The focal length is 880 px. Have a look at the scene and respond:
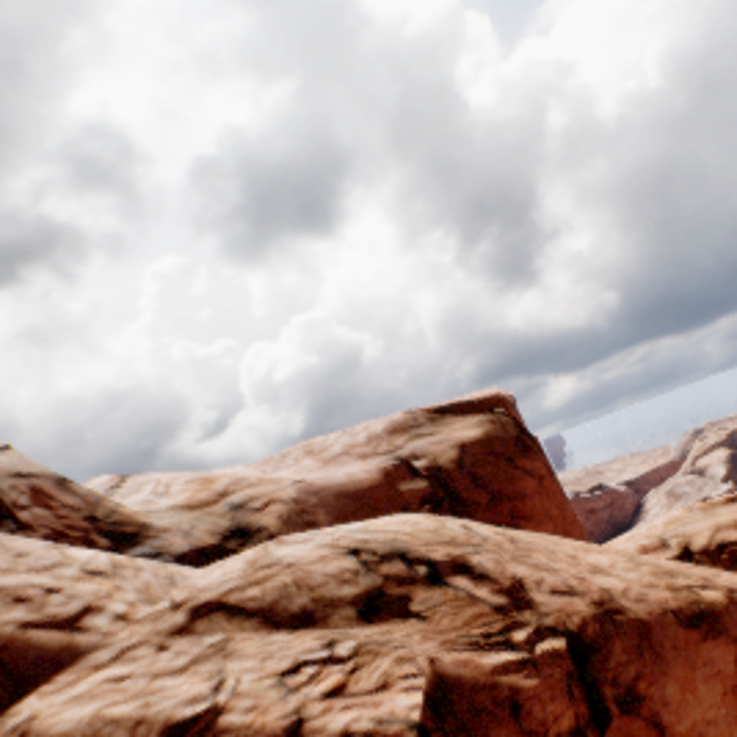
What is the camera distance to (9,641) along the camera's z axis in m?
13.9

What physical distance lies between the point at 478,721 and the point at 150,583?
6.77 m

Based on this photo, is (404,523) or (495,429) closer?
(404,523)

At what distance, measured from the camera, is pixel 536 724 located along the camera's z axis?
42.0ft

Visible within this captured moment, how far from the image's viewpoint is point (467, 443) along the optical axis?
2552 cm

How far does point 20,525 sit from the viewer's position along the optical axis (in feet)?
58.5

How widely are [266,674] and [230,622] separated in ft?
6.34

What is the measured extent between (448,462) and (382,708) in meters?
12.8

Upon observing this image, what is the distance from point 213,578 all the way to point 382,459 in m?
8.86

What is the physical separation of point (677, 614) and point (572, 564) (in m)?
2.59

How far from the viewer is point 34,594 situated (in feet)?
49.5

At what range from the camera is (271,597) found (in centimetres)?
1531

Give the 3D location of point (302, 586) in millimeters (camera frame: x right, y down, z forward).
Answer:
(-1128, 3932, 15527)

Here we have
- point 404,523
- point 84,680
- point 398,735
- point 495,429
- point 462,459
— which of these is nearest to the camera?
point 398,735

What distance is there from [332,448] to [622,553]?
9.35 meters

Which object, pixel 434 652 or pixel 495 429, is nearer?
pixel 434 652

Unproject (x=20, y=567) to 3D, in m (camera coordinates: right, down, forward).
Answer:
(-5.80, 3.52, 15.71)

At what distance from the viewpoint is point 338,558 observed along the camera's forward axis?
53.2 feet

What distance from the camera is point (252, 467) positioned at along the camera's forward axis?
85.5ft

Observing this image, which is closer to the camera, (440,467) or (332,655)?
(332,655)

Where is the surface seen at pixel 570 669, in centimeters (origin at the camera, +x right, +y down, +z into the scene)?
(348, 524, 1435)

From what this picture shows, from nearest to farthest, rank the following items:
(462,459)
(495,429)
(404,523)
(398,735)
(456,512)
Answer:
(398,735) < (404,523) < (456,512) < (462,459) < (495,429)

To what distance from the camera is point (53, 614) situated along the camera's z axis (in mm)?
14728
